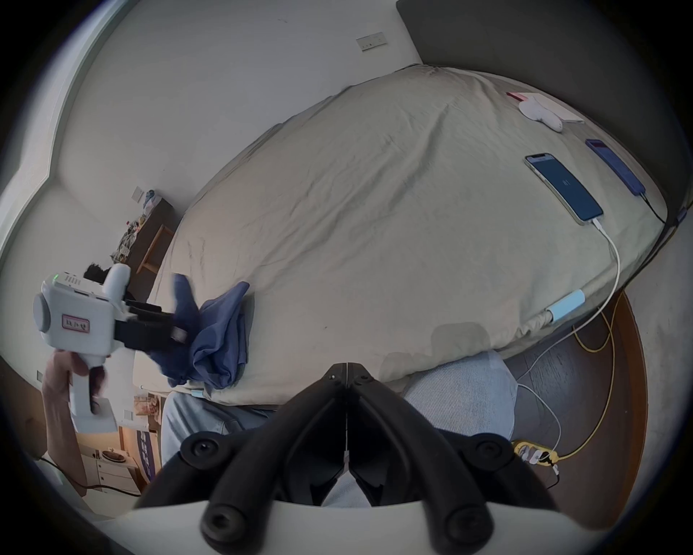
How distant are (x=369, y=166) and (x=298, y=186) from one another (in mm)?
174

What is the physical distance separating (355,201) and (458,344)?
0.26 metres

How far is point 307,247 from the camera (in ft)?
1.02

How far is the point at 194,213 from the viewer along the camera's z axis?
0.97 metres

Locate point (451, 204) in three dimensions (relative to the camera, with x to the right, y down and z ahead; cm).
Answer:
(13.7, -9.7, 23.6)

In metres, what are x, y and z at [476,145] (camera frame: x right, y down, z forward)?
(0.228, -0.233, 0.264)

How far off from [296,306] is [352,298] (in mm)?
81

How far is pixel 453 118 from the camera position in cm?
32.7

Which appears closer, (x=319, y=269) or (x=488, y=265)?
(x=488, y=265)

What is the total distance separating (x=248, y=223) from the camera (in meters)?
0.46

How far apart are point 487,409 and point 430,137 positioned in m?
0.43

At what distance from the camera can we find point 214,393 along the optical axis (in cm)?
25.3

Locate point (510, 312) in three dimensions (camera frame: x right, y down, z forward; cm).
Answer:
(14.9, 3.1, 14.7)

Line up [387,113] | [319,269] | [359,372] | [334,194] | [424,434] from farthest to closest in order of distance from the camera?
[387,113] → [334,194] → [319,269] → [359,372] → [424,434]

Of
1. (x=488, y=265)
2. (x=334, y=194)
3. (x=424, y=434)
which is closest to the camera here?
(x=424, y=434)

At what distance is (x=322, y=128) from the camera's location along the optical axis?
60.1cm

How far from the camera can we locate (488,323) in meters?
0.15

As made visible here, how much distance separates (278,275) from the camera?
312 mm

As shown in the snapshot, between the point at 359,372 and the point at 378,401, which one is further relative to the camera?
the point at 359,372

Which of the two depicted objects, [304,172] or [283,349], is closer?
[283,349]

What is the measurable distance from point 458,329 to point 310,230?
0.26 m

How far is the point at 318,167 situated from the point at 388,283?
0.35 m

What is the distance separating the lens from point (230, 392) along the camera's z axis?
0.796 ft
